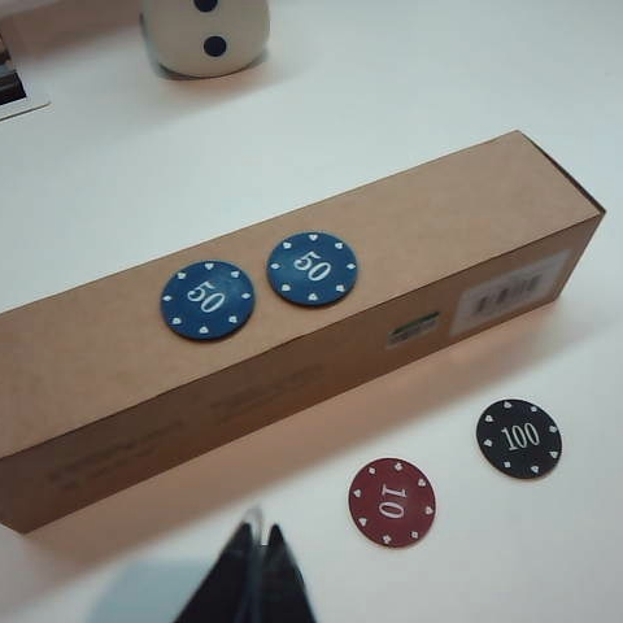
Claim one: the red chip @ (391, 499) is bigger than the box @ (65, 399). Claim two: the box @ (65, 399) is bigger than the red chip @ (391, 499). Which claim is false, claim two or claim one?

claim one

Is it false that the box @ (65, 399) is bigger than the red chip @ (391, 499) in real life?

no

